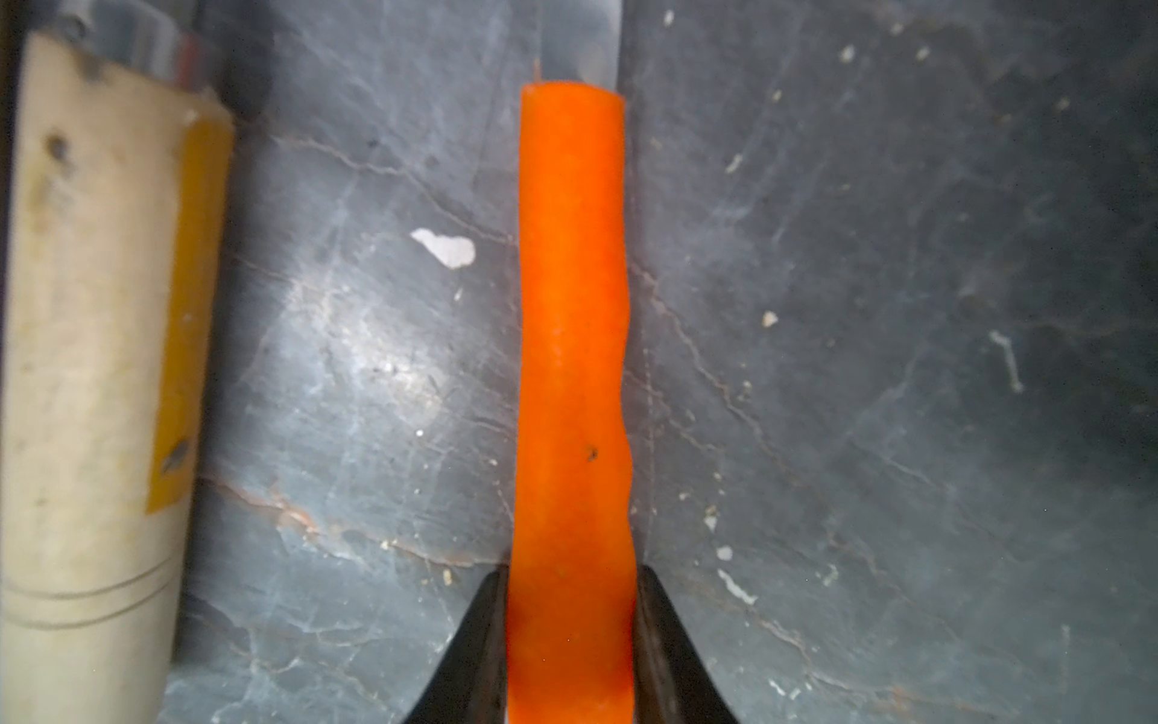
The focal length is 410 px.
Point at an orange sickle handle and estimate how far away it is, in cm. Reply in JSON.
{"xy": [573, 554], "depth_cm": 7.3}
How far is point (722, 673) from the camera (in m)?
0.106
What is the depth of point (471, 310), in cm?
7.8
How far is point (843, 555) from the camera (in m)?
0.097
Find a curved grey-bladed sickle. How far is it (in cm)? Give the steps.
Position in the image: (581, 26)
Edges: (540, 44), (619, 45)
Size in the image = √((619 − 540)² + (45 − 44)²) = 79 px
Physical size ≈ 1.3 cm
Depth = focal length × physical size / size in the image = 410 × 1.3 / 79 = 6.7 cm
